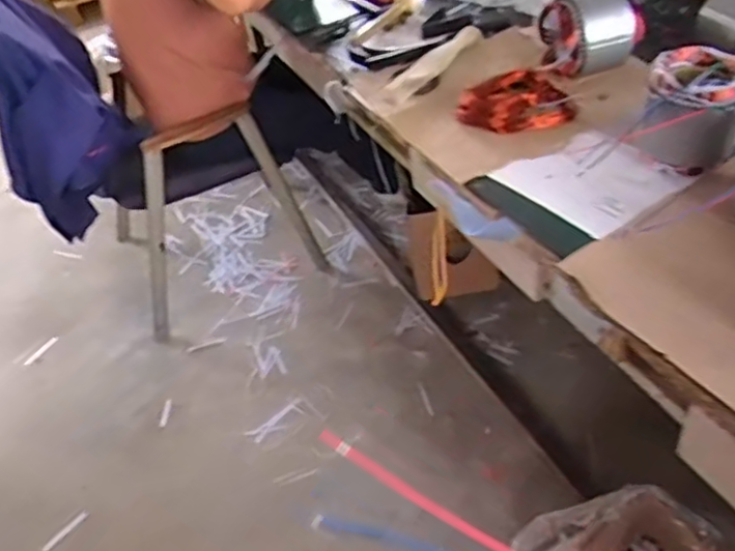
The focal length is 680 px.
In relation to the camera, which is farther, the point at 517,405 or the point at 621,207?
the point at 517,405

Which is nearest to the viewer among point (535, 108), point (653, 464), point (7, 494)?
point (535, 108)

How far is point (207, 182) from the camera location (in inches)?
78.75

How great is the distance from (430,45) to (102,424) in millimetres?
1314

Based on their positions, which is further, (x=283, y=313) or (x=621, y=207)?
(x=283, y=313)

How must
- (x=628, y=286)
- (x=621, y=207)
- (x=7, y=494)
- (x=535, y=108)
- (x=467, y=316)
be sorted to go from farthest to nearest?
(x=467, y=316) > (x=7, y=494) > (x=535, y=108) > (x=621, y=207) > (x=628, y=286)

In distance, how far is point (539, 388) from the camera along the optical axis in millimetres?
1942

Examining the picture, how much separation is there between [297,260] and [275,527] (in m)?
1.08

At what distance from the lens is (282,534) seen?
1.54 m

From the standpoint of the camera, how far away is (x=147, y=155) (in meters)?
1.84

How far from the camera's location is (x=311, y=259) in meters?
2.40

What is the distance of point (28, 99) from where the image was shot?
1581mm

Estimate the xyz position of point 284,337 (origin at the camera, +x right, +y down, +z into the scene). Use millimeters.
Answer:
(-254, 192, 2148)

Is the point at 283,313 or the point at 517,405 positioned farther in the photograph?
the point at 283,313

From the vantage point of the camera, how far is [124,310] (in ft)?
7.70

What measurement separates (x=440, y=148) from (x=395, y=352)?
82.8 centimetres

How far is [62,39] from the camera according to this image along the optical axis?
1845mm

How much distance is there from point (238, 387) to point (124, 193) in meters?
0.62

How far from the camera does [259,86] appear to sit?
2.09 m

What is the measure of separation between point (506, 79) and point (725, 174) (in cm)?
52.8

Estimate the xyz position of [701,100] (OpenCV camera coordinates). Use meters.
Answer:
(0.550, -0.288, 1.065)

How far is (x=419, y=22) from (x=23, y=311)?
1502 millimetres

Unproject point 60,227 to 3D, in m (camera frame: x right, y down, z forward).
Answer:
(-0.725, -0.115, 1.698)
